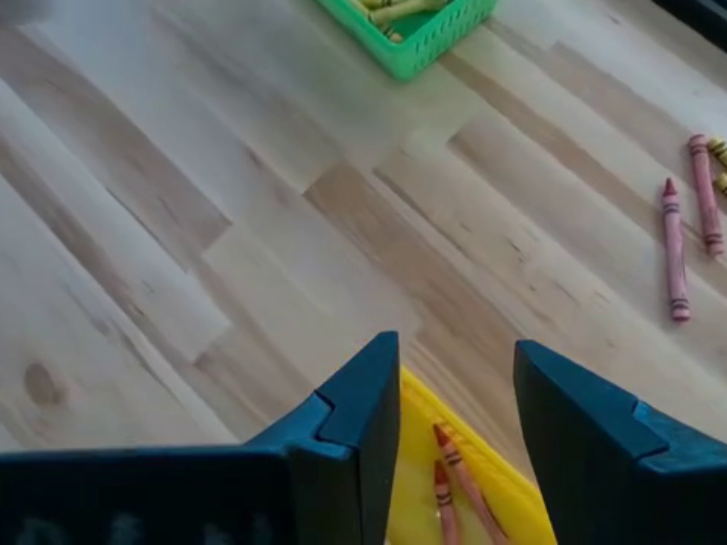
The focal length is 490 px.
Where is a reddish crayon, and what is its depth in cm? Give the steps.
Location: (697, 143)
Endpoints: (696, 135), (716, 254)
Size in the image = sqrt((716 - 696)^2 + (254 - 135)^2) = 121 px
Real size: about 8.0 cm
Distance = focal length * real size / size in the image = 490 * 8.0 / 121 = 32.4 cm
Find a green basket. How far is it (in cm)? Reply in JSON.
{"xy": [432, 29], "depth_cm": 29.2}
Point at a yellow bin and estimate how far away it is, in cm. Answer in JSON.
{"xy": [509, 491], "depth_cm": 27.3}
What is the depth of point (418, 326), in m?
0.30
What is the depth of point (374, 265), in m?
0.31
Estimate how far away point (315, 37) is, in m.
0.35
